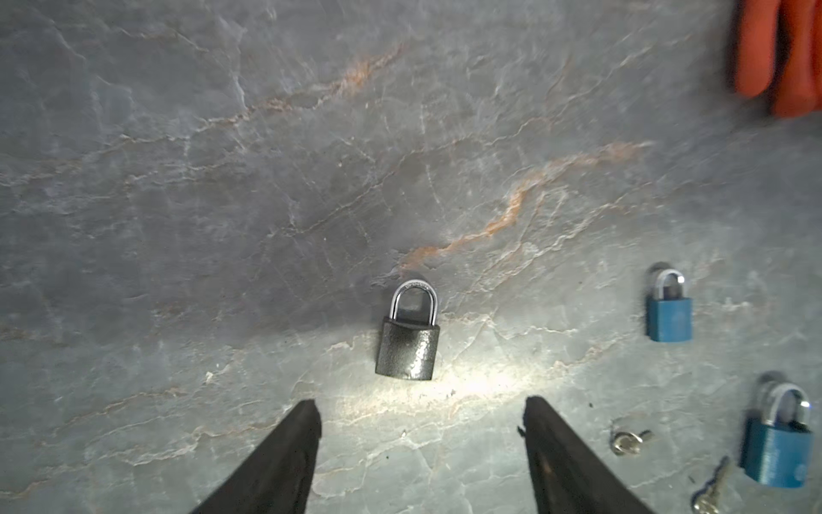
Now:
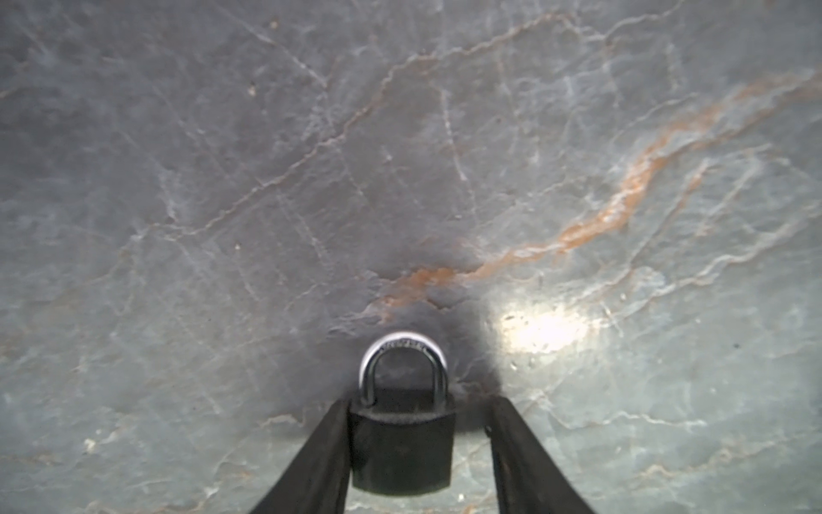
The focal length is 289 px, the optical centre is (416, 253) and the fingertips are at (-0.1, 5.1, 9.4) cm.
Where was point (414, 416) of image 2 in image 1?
[418, 326]
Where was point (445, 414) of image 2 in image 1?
[434, 327]
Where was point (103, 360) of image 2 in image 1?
[233, 311]
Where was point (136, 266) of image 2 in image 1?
[266, 251]
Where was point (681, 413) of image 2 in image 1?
[563, 324]
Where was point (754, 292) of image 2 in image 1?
[580, 253]
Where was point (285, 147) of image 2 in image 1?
[354, 189]
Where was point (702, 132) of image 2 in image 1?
[539, 180]
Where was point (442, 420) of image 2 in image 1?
[436, 326]
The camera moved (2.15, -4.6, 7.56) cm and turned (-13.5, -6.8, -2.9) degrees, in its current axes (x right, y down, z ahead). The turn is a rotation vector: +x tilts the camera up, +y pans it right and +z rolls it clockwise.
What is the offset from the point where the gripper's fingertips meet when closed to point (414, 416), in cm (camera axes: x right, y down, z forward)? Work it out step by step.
Match in image 1: (418, 326)
Lens distortion: small
Corrected for the turn = (418, 326) rotated by (13.5, 6.8, 2.9) degrees = (450, 257)
Disparity in y = 257 - 416 = -159 px
Pixels from centre = 257 - 253 = 4 px
Depth = (focal length · move down - pixels from centre · move ahead) / disparity = (289 · (-4.6) - 4 · 7.56) / (-159) = (-1329.4 - 30.24) / (-159) = -1359.64 / (-159) = 8.6 cm
Right of the camera ≈ -0.1 cm
Down from the camera ≈ 4.5 cm
Offset = (right, down, depth) - fingertips = (-0.1, 4.5, 8.6) - (-0.1, 5.1, 9.4) = (0.0, -0.6, -0.8) cm
Would the fingertips close on that exact spot? yes
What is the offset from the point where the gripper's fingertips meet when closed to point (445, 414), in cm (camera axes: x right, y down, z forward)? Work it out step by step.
Match in image 1: (434, 327)
Lens distortion: small
Corrected for the turn = (434, 327) rotated by (13.5, 6.8, 2.9) degrees = (466, 259)
Disparity in y = 259 - 414 = -155 px
Pixels from centre = 259 - 253 = 6 px
Depth = (focal length · move down - pixels from centre · move ahead) / disparity = (289 · (-4.6) - 6 · 7.56) / (-155) = (-1329.4 - 45.36) / (-155) = -1374.76 / (-155) = 8.9 cm
Right of the camera ≈ 0.9 cm
Down from the camera ≈ 4.7 cm
Offset = (right, down, depth) - fingertips = (0.9, 4.7, 8.9) - (-0.1, 5.1, 9.4) = (1.0, -0.4, -0.5) cm
Would the fingertips close on that exact spot? yes
